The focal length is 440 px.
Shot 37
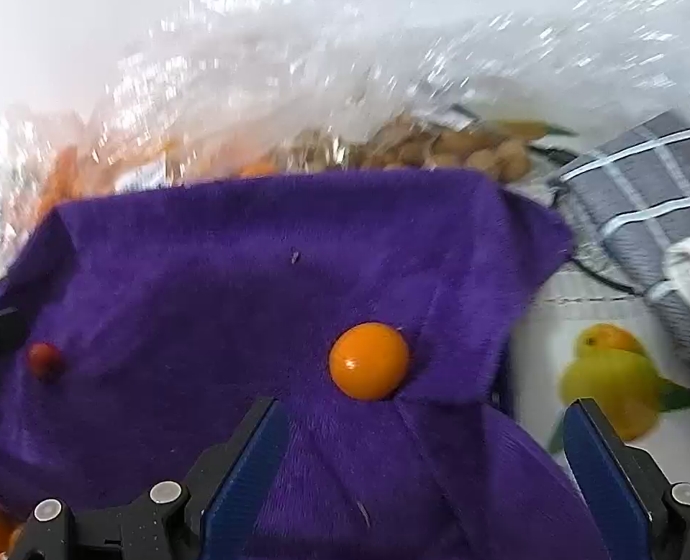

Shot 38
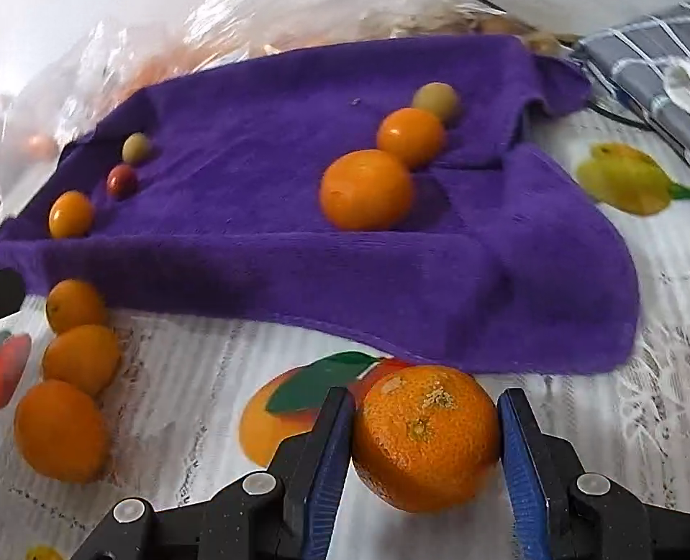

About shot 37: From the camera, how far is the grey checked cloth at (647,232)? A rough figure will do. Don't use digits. Eighteen centimetres.
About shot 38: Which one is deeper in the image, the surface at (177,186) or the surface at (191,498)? The surface at (177,186).
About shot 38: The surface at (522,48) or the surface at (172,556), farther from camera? The surface at (522,48).
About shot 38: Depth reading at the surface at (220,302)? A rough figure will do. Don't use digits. Eighteen centimetres.
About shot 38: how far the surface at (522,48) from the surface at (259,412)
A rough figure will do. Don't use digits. Twenty-five centimetres.
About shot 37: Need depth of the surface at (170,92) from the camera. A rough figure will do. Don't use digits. Twenty-nine centimetres.
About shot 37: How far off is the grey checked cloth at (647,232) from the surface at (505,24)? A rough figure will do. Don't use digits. Thirteen centimetres.
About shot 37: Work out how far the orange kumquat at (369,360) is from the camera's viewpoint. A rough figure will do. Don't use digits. Seventeen centimetres.
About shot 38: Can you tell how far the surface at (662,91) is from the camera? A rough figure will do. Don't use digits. Eighteen centimetres.
